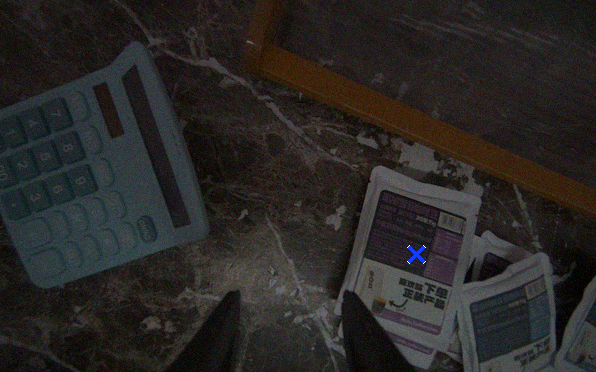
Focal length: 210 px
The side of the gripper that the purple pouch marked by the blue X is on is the right.
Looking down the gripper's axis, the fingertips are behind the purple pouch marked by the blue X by 0.069 m.
